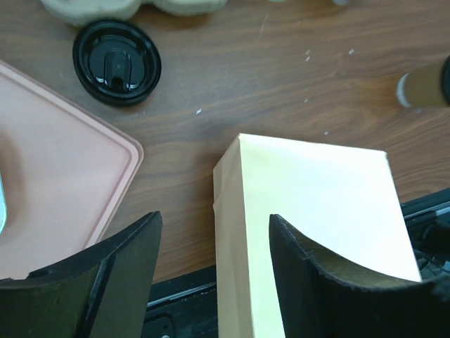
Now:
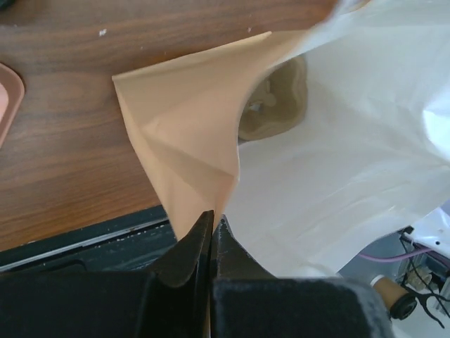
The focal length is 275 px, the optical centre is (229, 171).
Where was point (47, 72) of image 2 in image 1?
[159, 142]
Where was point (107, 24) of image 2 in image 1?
[202, 105]
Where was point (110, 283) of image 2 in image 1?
on the gripper
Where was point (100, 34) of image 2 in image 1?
[197, 112]
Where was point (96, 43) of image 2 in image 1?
[194, 119]
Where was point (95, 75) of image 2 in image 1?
[192, 143]
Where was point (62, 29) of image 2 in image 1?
[172, 112]
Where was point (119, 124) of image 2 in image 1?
[207, 181]
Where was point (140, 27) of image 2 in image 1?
[224, 106]
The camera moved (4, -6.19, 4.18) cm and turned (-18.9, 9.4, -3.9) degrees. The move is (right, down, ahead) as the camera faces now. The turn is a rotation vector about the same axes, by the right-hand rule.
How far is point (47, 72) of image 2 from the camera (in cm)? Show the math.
Match in image 1: (159, 142)
Lens distortion: small
Corrected for the turn = (159, 142) rotated by (18.9, -9.4, 3.9) degrees = (104, 30)
Disparity in x = 104 - 47 = 57 px
Pixels from centre = 104 - 229 = -125 px
Depth = (focal length × move right - pixels from centre × move ahead) / disparity = (275 × 4 - (-125) × 4.18) / 57 = (1100 - (-522.5)) / 57 = 1622.5 / 57 = 28.5 cm
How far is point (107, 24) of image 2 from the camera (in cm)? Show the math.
Match in image 1: (202, 105)
Lens distortion: small
Corrected for the turn = (202, 105) rotated by (18.9, -9.4, 3.9) degrees = (156, -12)
Disparity in x = 156 - 107 = 49 px
Pixels from centre = 156 - 229 = -73 px
Depth = (focal length × move right - pixels from centre × move ahead) / disparity = (275 × 4 - (-73) × 4.18) / 49 = (1100 - (-305.14)) / 49 = 1405.14 / 49 = 28.7 cm
